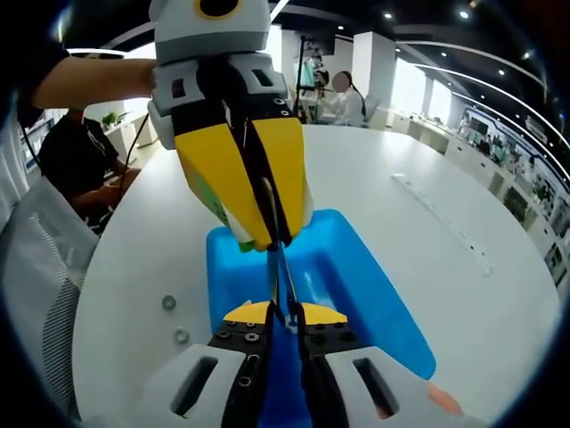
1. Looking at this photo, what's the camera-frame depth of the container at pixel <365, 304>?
The depth is 13.5 centimetres.
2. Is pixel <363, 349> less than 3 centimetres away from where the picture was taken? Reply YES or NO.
NO
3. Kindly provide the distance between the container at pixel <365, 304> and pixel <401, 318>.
About 3.9 centimetres.
